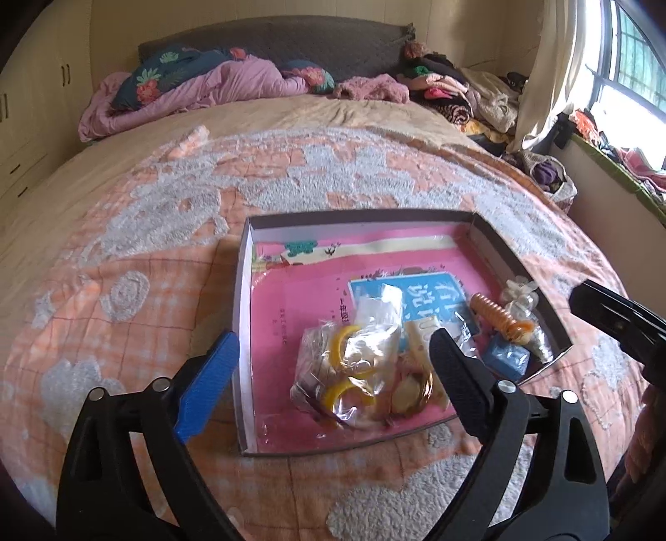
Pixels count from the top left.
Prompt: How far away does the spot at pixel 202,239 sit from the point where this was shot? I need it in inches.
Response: 11.0

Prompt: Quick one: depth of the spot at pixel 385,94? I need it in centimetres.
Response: 113.5

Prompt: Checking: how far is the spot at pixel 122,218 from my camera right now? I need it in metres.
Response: 0.315

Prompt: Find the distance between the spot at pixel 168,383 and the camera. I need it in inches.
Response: 2.6

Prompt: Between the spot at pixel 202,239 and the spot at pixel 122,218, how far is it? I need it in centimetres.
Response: 20.3

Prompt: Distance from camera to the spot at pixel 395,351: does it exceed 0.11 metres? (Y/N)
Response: Y.

